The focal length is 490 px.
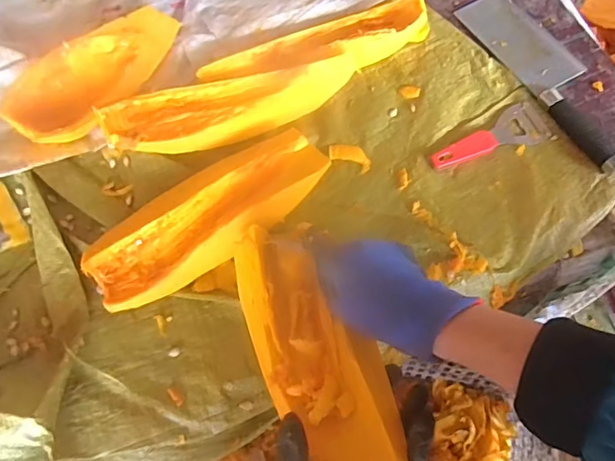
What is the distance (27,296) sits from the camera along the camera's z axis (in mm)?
544

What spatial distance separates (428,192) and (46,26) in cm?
55.3

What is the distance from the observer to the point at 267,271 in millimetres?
474

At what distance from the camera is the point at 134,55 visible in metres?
0.646

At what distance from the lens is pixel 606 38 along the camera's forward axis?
3.083ft

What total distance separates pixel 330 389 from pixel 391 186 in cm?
25.1

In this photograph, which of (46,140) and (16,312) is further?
(46,140)

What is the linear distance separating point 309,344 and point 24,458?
0.920 ft

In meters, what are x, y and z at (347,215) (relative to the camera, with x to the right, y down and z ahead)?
(0.046, -0.016, 0.546)

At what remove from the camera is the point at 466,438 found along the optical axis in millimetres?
698

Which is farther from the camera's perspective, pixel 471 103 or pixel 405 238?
pixel 471 103

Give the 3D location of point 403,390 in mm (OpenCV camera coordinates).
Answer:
(147, 243, 720)

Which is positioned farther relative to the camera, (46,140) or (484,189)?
(46,140)

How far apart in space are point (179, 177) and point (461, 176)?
329 millimetres

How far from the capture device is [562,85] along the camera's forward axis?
594 millimetres

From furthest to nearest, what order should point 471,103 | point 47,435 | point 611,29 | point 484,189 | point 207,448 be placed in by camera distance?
point 611,29 → point 471,103 → point 484,189 → point 207,448 → point 47,435

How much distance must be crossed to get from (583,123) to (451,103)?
0.544 feet

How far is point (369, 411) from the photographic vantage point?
398 millimetres

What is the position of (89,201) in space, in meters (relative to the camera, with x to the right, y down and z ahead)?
(-0.242, -0.033, 0.589)

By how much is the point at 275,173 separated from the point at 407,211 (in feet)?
0.500

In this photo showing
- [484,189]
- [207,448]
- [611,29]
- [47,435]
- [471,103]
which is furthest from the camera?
[611,29]

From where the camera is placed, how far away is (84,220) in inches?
22.97

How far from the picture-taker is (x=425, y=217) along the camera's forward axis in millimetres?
543
